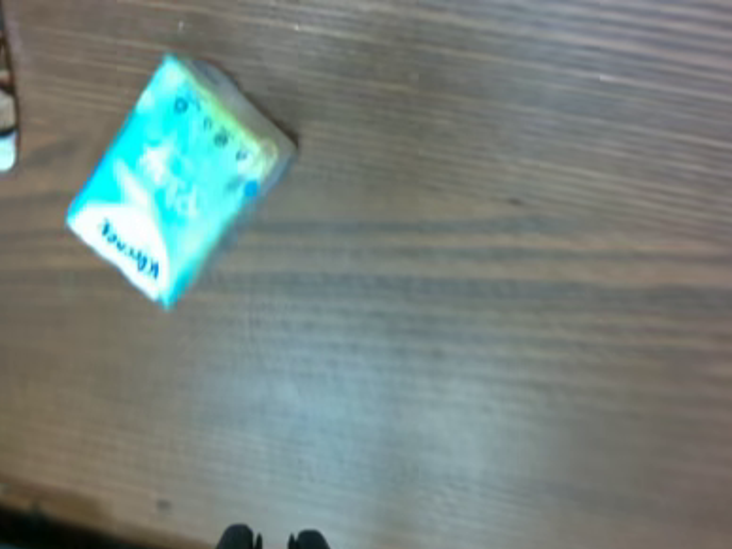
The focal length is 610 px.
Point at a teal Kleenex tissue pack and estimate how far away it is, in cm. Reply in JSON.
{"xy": [182, 180], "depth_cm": 20.7}
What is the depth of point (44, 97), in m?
0.236
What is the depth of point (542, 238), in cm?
21.7
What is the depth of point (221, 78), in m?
0.209
